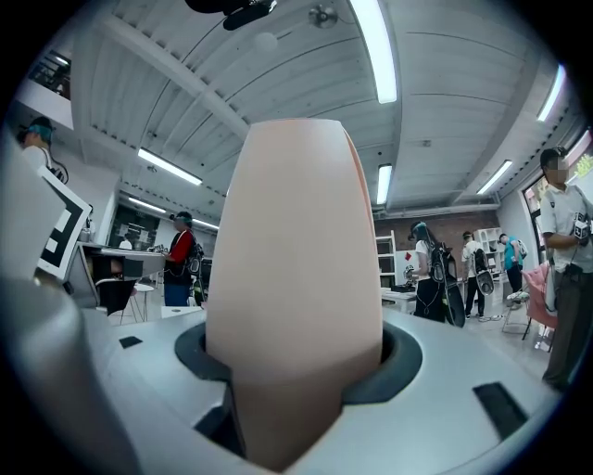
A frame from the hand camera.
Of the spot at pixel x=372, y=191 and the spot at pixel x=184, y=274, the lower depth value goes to the spot at pixel x=184, y=274.
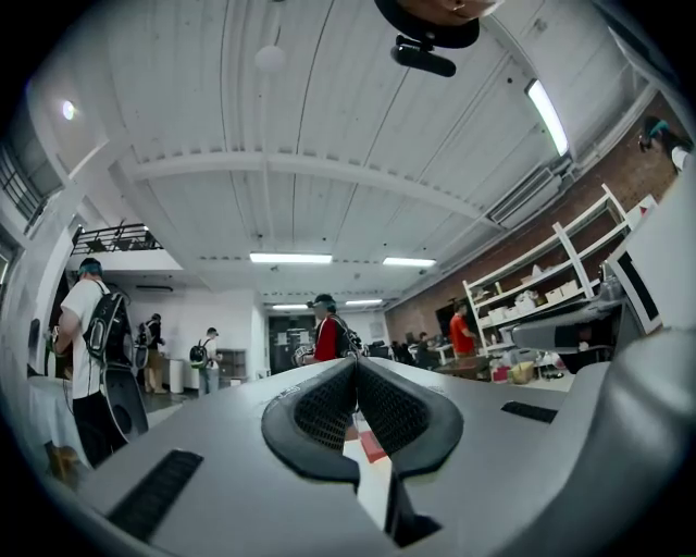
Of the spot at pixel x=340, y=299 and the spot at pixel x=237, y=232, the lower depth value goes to the spot at pixel x=237, y=232.
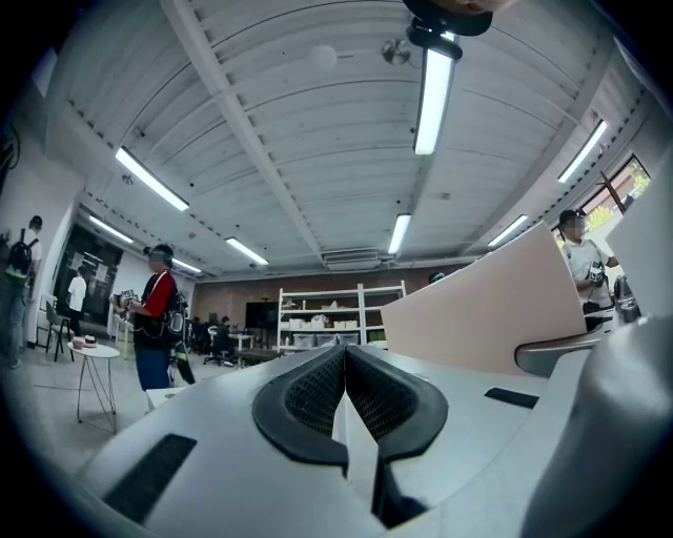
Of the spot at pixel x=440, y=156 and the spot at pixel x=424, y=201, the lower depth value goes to the spot at pixel x=440, y=156.
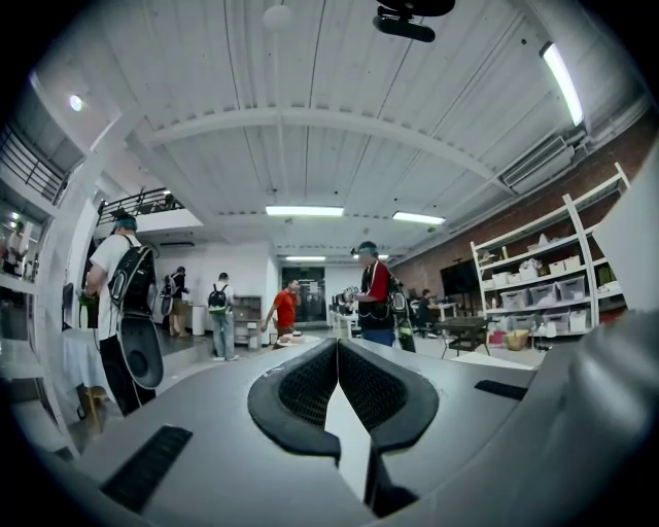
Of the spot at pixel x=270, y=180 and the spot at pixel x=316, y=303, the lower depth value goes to the spot at pixel x=270, y=180.
